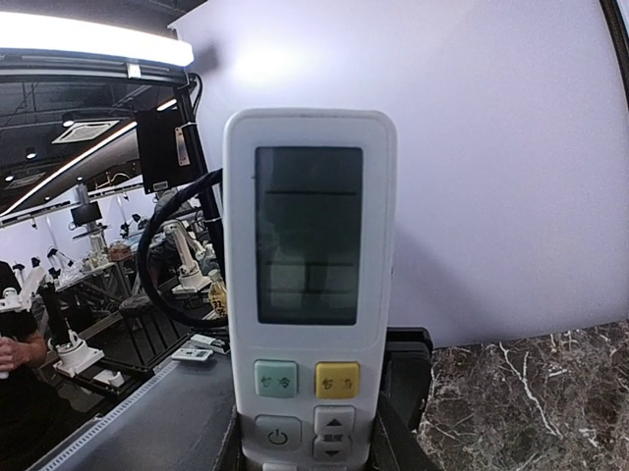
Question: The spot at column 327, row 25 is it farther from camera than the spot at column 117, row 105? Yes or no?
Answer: no

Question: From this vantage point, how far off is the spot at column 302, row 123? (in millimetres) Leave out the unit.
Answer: 68

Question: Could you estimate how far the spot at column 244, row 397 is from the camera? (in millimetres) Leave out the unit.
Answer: 78

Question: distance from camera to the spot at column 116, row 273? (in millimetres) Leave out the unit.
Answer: 3001

